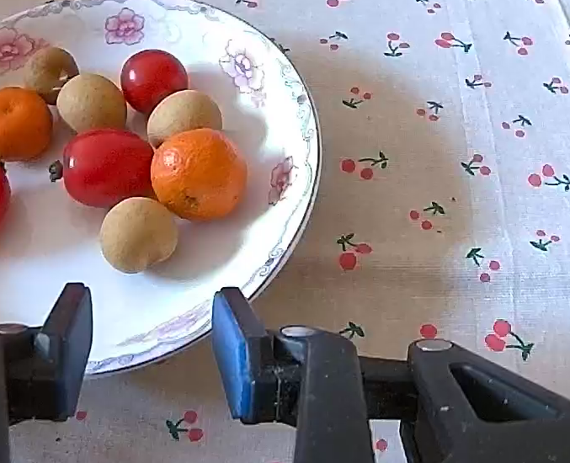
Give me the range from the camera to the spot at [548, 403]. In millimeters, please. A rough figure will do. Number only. 78
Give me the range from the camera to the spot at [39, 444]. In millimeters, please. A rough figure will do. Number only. 193
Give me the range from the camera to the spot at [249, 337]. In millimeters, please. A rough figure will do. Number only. 109
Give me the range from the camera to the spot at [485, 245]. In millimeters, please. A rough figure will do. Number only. 232
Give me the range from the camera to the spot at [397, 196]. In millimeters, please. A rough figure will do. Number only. 246
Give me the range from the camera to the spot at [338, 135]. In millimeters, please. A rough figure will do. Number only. 262
